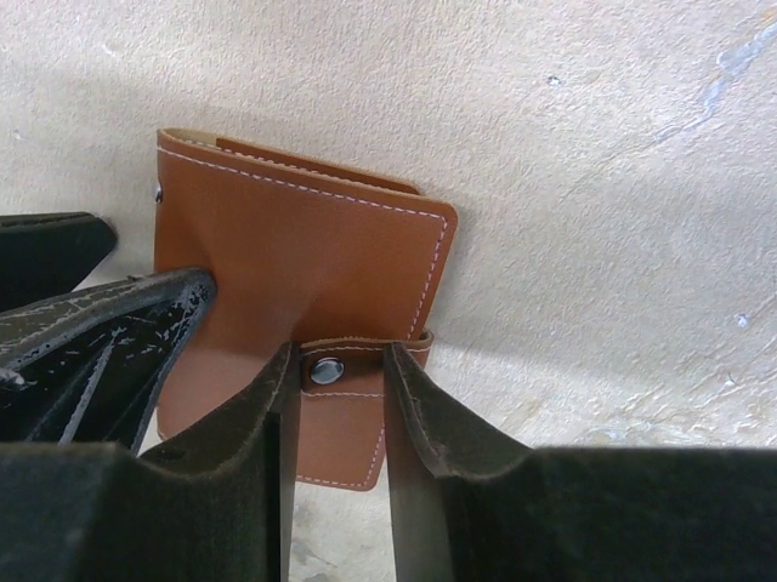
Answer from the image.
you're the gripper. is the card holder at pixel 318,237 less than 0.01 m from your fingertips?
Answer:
No.
